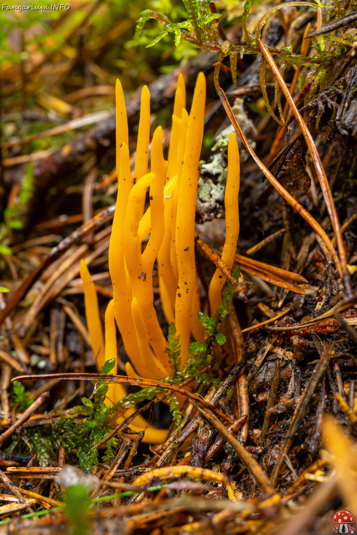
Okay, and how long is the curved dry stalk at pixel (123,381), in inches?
1.5 inches
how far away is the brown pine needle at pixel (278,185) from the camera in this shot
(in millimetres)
76 millimetres
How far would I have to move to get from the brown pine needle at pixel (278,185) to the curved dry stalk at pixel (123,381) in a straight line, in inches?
1.7 inches
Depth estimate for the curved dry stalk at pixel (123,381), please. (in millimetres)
76 millimetres
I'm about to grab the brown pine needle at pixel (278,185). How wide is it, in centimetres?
0.1 centimetres
